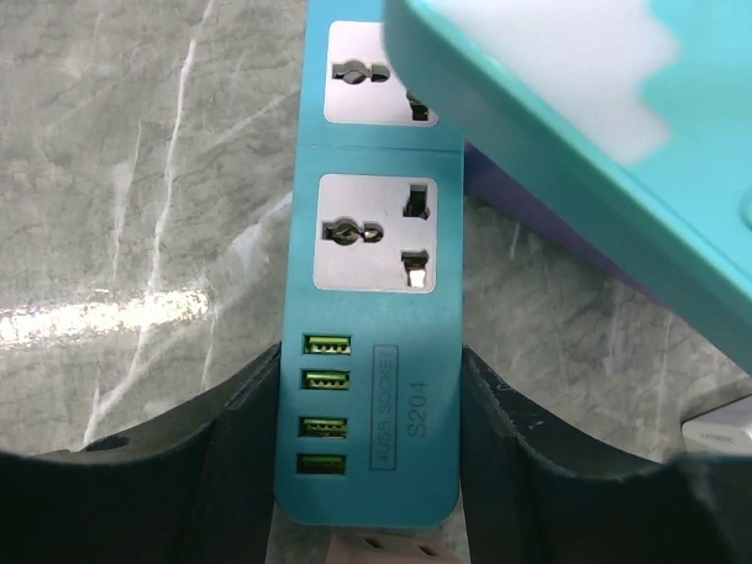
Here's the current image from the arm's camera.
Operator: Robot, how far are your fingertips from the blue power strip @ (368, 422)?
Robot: approximately 2.9 centimetres
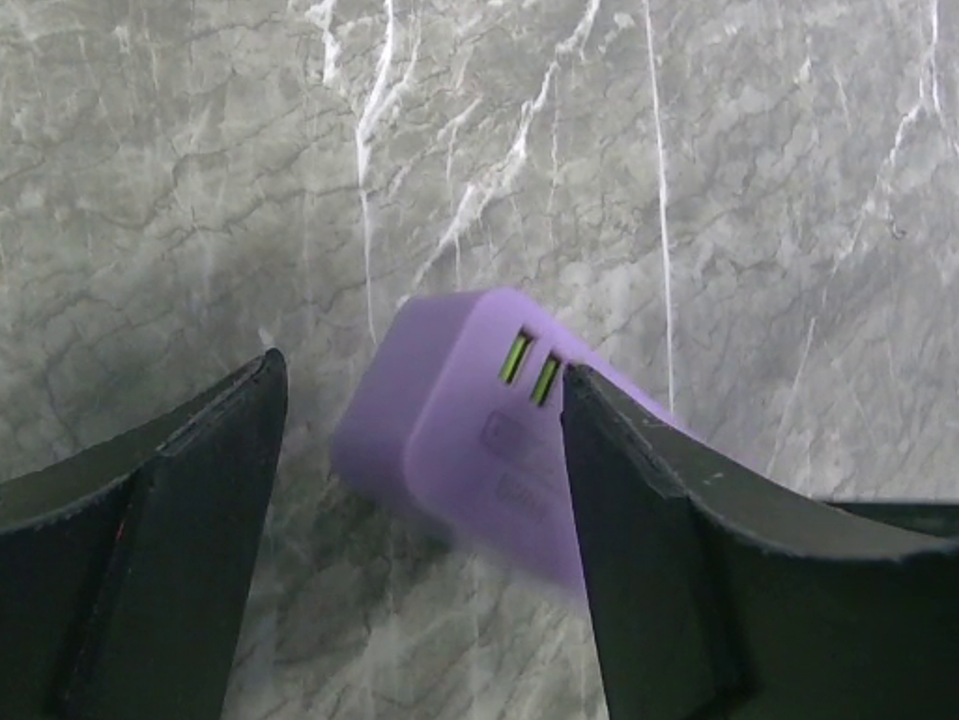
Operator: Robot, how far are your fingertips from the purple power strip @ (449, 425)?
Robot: approximately 1.3 centimetres
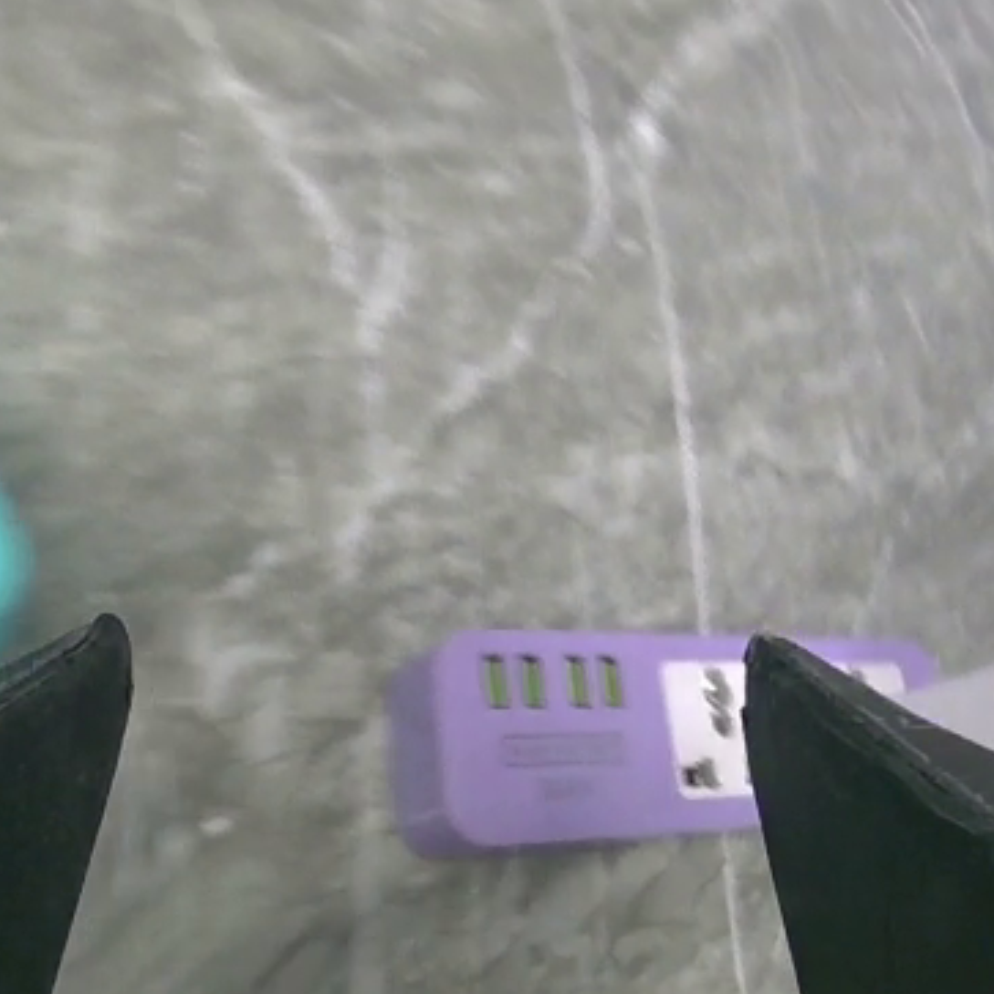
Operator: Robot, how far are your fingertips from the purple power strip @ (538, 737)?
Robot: approximately 10.3 centimetres
